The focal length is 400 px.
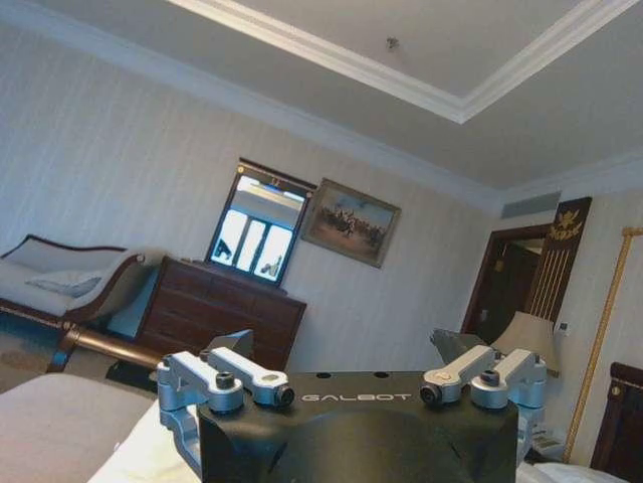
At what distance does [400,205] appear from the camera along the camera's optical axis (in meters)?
3.775

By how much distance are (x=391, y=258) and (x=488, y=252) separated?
37.48 inches

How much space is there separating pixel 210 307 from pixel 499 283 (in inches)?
102.00

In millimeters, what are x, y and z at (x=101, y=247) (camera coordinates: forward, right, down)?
(3322, -1868, 5)

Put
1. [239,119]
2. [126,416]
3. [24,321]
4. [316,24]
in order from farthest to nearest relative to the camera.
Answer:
[239,119]
[24,321]
[316,24]
[126,416]

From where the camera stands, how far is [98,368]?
9.181 feet

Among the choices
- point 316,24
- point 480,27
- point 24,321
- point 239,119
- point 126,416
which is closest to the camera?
point 126,416

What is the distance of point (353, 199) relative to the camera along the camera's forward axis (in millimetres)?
3701

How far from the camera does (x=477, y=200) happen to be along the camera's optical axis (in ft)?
12.809

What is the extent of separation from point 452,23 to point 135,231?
2.852m

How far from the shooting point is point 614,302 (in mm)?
2290

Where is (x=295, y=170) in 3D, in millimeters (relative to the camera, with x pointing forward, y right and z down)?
(3632, -251, -695)

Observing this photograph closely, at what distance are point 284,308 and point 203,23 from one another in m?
2.130

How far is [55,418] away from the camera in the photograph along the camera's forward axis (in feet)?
3.775

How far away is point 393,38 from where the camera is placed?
2404 mm

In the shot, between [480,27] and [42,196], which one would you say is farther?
[42,196]

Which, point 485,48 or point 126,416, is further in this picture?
point 485,48

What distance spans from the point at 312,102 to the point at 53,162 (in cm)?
224.6

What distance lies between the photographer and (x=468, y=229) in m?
3.877

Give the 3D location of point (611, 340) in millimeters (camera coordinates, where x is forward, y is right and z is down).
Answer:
(2226, 1633, 533)

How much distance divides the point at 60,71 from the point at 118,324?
2202mm

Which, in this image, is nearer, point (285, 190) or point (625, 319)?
point (625, 319)

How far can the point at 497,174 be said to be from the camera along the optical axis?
139.22 inches
